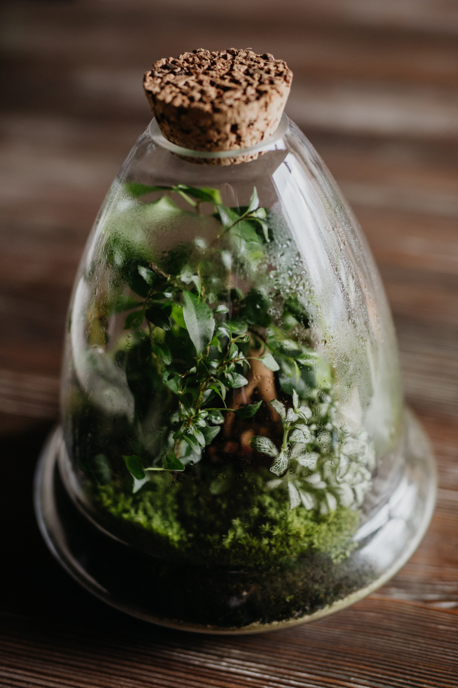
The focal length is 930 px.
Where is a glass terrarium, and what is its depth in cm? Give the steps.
Location: (230, 398)
Edge pixels: (219, 154), (242, 631)
Span in the image = sqrt((242 - 219)**2 + (631 - 154)**2) = 478 px
True span ~ 23.1 cm
Distance = focal length * true span / span in the image = 930 * 23.1 / 478 = 44.9 cm
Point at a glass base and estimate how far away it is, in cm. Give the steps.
Location: (236, 589)
Edge pixels: (65, 567), (416, 546)
Span in the image = sqrt((416 - 65)**2 + (567 - 546)**2) = 352 px
True span ~ 17.9 cm
Distance = focal length * true span / span in the image = 930 * 17.9 / 352 = 47.3 cm
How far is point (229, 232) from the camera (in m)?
0.432
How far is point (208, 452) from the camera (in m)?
0.432
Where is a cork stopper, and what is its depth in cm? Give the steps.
Location: (218, 98)
Edge pixels: (149, 102), (287, 97)
Span in the image = sqrt((287 - 149)**2 + (102 - 97)**2) = 138 px
True span ~ 6.0 cm
Distance = focal length * true span / span in the image = 930 * 6.0 / 138 = 40.4 cm
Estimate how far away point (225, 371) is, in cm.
42.2
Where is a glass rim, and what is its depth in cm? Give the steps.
Location: (218, 154)
Edge pixels: (154, 141), (282, 137)
Span in the image = sqrt((282 - 154)**2 + (141 - 137)**2) = 128 px
True span ~ 5.9 cm
Distance = focal length * true span / span in the image = 930 * 5.9 / 128 = 42.9 cm
